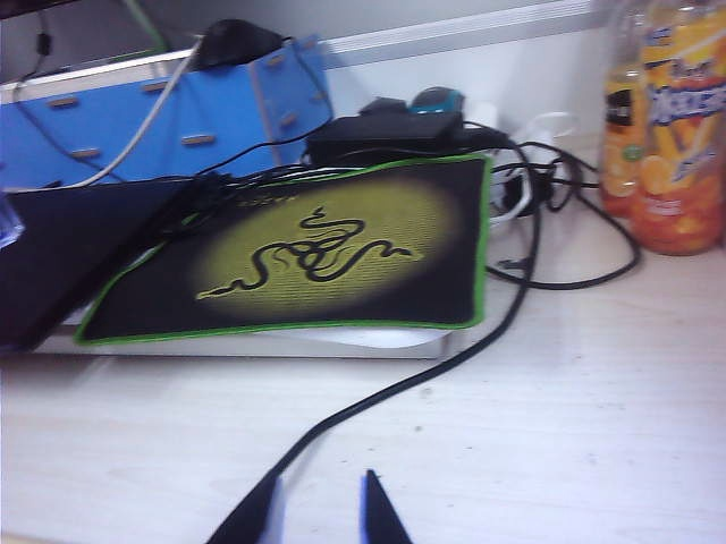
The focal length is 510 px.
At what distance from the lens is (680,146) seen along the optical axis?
0.37 metres

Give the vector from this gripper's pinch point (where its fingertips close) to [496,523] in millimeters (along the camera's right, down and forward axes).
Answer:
(71, 87, 159)

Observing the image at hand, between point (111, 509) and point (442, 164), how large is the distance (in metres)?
0.37

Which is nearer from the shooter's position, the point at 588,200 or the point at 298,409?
the point at 298,409

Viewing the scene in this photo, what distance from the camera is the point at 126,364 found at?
1.404 feet

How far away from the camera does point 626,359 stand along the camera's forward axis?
32.9cm

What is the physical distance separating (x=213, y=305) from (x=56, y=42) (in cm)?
63.5

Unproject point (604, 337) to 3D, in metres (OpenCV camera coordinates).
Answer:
(0.159, 0.045, 0.350)

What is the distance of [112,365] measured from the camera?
0.43 meters

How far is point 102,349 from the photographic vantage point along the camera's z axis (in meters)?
0.42

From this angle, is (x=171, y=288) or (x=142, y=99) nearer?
(x=171, y=288)

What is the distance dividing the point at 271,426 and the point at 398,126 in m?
0.33

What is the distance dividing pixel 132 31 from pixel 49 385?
1.712 ft

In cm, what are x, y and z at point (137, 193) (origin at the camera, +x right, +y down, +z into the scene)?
(-22.8, -7.6, 50.9)

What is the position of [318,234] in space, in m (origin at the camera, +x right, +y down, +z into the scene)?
(-0.041, -0.029, 0.416)

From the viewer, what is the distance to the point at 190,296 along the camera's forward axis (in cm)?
37.0

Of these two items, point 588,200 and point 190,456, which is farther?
point 588,200

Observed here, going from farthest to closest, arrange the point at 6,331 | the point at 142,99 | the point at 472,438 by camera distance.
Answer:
the point at 142,99, the point at 6,331, the point at 472,438

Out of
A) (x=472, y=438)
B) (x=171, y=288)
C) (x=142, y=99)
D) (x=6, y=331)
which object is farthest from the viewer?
(x=142, y=99)

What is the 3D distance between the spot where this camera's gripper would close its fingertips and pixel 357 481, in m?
0.21

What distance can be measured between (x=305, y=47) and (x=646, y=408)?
54.3cm

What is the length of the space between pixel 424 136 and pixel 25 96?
1.559 feet

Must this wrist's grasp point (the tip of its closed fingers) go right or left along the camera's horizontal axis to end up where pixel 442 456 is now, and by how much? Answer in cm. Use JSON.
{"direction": "right", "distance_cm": 5.1}

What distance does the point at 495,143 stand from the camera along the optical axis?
492 millimetres

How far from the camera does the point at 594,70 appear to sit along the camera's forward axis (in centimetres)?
62.2

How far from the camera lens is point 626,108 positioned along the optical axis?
0.42m

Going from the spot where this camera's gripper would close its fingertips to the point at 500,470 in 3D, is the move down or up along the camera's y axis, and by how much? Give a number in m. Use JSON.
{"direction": "down", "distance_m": 0.071}
